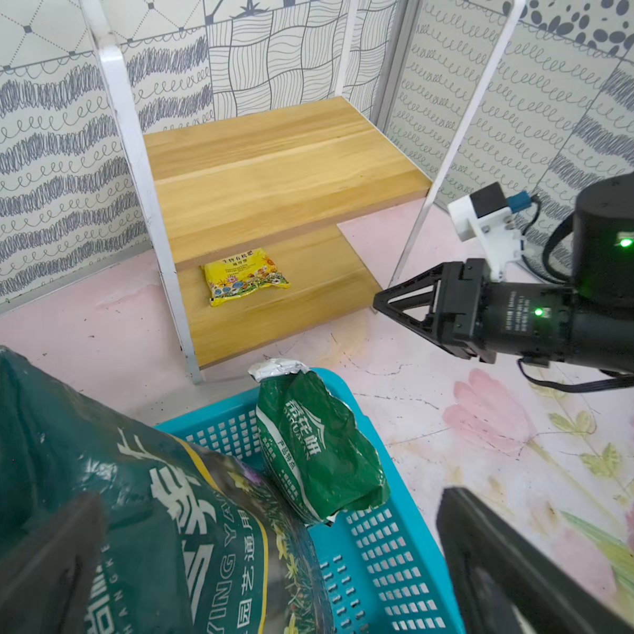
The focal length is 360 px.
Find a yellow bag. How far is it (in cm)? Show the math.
Position in the image: (248, 271)
Endpoints: (207, 284), (275, 266)
Apparent span = sqrt((275 - 207)^2 + (284 - 266)^2) = 70 px
True span: about 9.5 cm
Distance from the camera = focal length * true span / apparent span = 360 * 9.5 / 70 = 48.9 cm
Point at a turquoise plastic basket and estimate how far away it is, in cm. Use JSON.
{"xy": [378, 551], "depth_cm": 33.3}
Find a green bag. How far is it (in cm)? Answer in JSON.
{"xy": [322, 458], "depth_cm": 24.7}
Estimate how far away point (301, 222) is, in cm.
33.4
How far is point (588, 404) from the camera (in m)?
0.461
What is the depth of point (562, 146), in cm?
54.2
